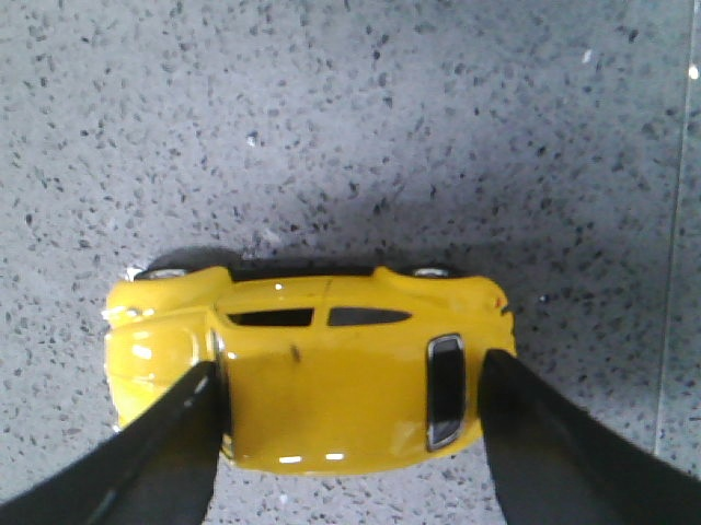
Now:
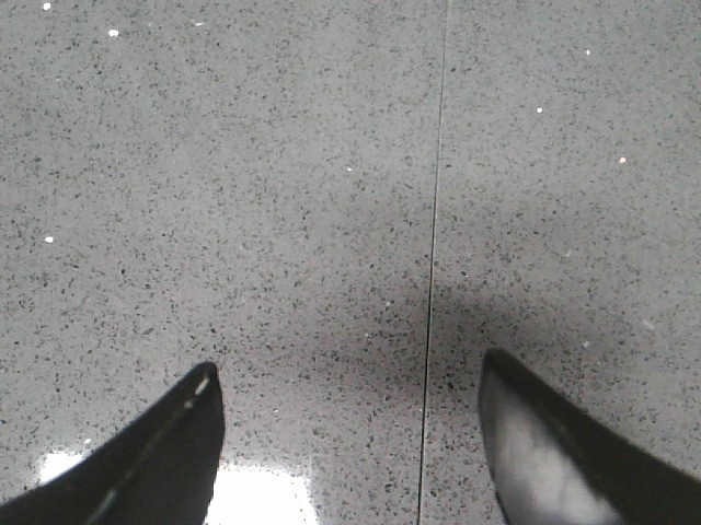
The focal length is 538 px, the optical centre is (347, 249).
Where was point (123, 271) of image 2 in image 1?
[27, 221]
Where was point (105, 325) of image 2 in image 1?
[28, 326]
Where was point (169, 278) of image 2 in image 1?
[119, 225]
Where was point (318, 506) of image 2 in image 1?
out of view
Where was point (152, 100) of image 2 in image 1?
out of view
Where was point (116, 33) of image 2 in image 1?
out of view
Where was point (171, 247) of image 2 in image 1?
[106, 160]
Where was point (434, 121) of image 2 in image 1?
out of view
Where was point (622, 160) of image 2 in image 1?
out of view
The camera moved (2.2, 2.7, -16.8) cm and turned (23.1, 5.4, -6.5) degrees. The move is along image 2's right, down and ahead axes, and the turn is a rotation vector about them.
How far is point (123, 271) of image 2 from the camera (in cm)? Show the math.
Same point in image 1: (27, 221)
Lens distortion: small
Without the rotation = (27, 221) rotated by (-23.1, -5.4, 6.5) degrees = (-72, 406)
Parallax in x = -72 − 123 = -195 px
Pixels from centre = -72 − 347 = -419 px
Depth = (focal length × move right − pixels from centre × move ahead) / parallax = (538 × 2.2 − (-419) × (-16.8)) / (-195) = (1183.6 − 7039.2) / (-195) = -5855.6 / (-195) = 30.0 cm
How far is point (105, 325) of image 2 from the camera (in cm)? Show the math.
Same point in image 1: (28, 326)
Lens distortion: small
Without the rotation = (28, 326) rotated by (-23.1, -5.4, 6.5) degrees = (-122, 538)
Parallax in x = -122 − 105 = -227 px
Pixels from centre = -122 − 347 = -469 px
Depth = (focal length × move right − pixels from centre × move ahead) / parallax = (538 × 2.2 − (-469) × (-16.8)) / (-227) = (1183.6 − 7879.2) / (-227) = -6695.6 / (-227) = 29.5 cm
